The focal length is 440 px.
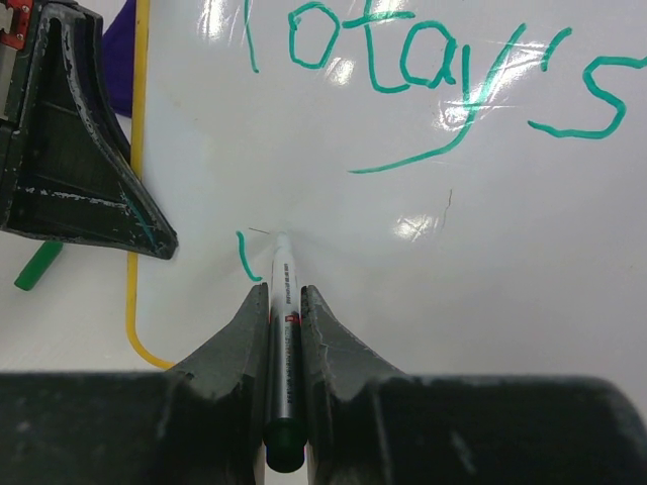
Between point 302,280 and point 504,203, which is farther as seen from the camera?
point 302,280

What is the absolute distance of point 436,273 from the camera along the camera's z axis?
9.03 inches

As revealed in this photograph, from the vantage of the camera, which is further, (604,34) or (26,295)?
(26,295)

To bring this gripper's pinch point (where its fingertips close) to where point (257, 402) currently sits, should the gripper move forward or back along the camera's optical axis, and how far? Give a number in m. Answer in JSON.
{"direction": "back", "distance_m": 0.067}

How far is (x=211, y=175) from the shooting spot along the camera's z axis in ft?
0.72

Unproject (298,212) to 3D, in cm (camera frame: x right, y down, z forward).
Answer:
(-1.3, -1.5, 22.4)

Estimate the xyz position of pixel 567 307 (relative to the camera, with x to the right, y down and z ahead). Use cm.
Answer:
(12.3, 3.3, 22.9)

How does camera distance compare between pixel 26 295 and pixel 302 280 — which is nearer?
pixel 302 280

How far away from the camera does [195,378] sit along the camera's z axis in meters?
0.07

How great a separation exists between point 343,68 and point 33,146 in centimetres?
14.0

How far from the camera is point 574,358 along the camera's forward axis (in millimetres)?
239

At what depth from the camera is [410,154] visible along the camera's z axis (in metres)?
0.21

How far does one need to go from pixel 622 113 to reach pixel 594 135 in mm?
13

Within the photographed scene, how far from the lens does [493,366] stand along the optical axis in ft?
0.81

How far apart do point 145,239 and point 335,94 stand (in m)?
0.12

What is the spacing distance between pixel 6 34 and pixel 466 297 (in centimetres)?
23.4

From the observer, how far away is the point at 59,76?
171 mm

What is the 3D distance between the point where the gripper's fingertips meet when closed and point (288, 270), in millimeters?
28

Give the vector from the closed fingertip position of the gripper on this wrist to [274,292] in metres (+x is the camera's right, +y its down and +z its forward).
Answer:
(-0.005, 0.001, 0.010)

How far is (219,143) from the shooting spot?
0.21 m

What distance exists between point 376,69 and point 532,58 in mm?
64

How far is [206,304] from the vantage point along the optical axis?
0.25m

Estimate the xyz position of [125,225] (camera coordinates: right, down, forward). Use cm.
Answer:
(-10.1, -0.8, 21.5)

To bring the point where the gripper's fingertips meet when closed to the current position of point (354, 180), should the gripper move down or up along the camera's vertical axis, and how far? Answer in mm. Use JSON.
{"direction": "up", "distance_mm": 48}

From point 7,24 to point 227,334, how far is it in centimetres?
14.9

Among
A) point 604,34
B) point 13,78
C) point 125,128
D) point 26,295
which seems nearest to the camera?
point 13,78

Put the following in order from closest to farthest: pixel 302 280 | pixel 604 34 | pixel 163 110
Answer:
pixel 604 34 → pixel 163 110 → pixel 302 280
